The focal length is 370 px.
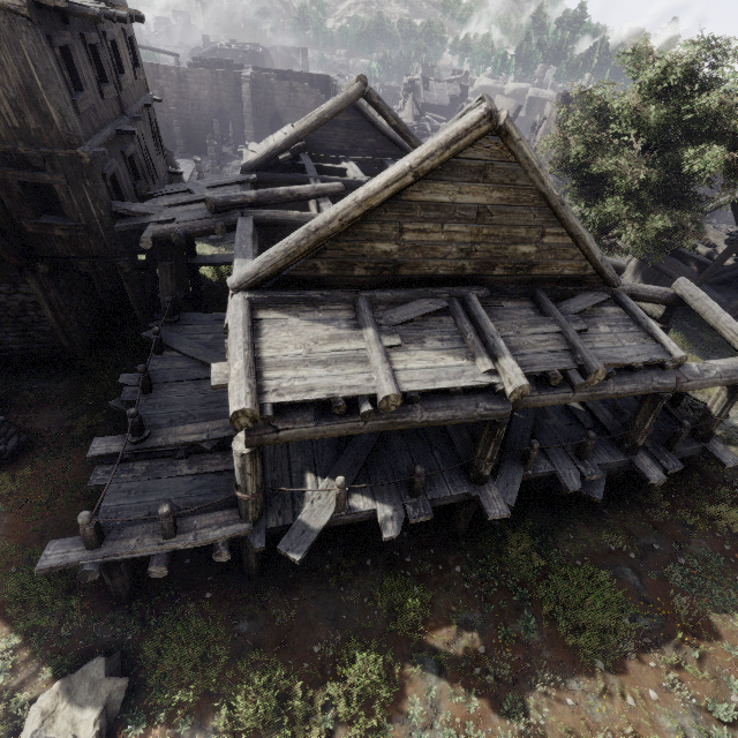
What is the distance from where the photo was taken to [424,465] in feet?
26.2

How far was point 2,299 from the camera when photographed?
10453 millimetres

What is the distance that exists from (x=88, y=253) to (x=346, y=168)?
1046 centimetres

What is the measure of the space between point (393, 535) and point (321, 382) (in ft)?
10.6

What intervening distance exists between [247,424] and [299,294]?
8.64 ft

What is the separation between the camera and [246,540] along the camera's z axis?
6508 millimetres

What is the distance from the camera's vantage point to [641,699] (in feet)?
20.7

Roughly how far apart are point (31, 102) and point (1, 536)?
9.42m

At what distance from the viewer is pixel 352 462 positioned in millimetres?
7699

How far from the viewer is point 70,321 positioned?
37.8 feet

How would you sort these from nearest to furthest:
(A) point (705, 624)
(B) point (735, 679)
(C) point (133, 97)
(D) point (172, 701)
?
1. (D) point (172, 701)
2. (B) point (735, 679)
3. (A) point (705, 624)
4. (C) point (133, 97)

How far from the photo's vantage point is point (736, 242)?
697 inches

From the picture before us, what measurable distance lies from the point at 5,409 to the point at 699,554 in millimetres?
17938

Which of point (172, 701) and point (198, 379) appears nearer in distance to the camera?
point (172, 701)

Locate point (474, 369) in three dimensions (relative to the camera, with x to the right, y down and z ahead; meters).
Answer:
(1.85, 0.01, 6.46)

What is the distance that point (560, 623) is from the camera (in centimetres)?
717

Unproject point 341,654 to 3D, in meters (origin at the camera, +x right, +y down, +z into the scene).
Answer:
(-0.50, 5.25, 6.79)

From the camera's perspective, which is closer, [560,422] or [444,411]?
[444,411]

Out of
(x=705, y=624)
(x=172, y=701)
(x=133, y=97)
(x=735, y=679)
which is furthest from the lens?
(x=133, y=97)

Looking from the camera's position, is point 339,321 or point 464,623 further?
point 464,623

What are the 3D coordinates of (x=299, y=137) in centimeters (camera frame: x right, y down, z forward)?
(-249, -826, 1318)

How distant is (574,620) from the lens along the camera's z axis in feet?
23.1

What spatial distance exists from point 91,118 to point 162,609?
12.0m
